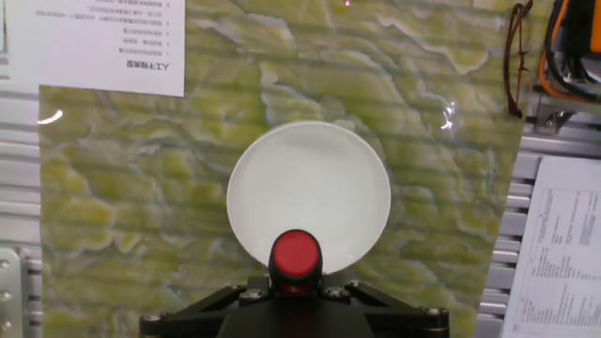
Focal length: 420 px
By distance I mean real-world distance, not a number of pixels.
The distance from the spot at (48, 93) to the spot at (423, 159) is 474 millimetres.
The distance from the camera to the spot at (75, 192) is 550 millimetres.
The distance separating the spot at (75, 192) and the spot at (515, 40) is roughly 580 millimetres.
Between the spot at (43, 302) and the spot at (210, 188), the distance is 289 millimetres.
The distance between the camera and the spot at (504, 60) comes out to 518 millimetres.
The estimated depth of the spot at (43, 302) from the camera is 587 millimetres.
